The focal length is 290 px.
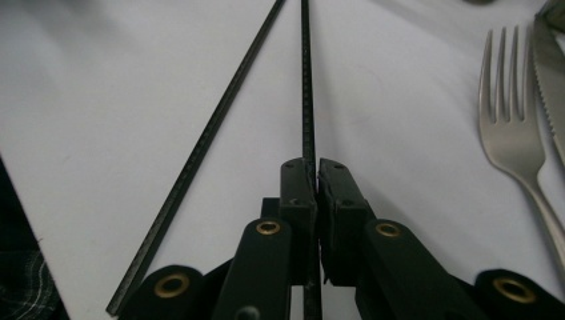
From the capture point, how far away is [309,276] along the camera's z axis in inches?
3.00

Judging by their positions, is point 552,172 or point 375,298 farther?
point 552,172

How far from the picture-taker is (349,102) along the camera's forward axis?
0.151m

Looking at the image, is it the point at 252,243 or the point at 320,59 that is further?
the point at 320,59

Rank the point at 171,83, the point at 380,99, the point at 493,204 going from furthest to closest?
the point at 171,83
the point at 380,99
the point at 493,204

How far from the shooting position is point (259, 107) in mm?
160

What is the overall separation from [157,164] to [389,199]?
0.119 m

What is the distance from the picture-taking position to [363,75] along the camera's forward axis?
156mm

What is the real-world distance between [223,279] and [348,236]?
0.103 feet

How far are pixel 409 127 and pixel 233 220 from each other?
0.312ft

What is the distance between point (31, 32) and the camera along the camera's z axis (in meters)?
0.229

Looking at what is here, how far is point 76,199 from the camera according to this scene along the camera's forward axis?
15.6 centimetres

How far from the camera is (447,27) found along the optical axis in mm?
160

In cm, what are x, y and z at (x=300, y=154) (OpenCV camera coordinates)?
(0.9, -0.3, 14.3)

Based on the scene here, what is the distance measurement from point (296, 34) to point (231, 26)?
0.046 m

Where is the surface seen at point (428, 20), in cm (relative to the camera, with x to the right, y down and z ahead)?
(8.3, -7.9, 16.4)

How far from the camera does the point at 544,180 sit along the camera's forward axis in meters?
0.119
